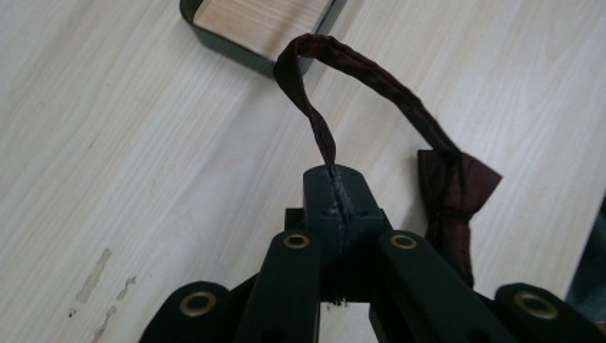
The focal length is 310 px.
(1) depth of point <490, 172>
Report lengths in centimeters. Tell me briefly.
Solution: Around 20.3cm.
(2) depth of point <242, 203>
Report lengths in centimeters. Tell me briefly.
Solution: Around 21.9cm.
(3) depth of point <518, 295>
Report lengths in centimeters. Tell me briefly.
Solution: Around 5.8cm.
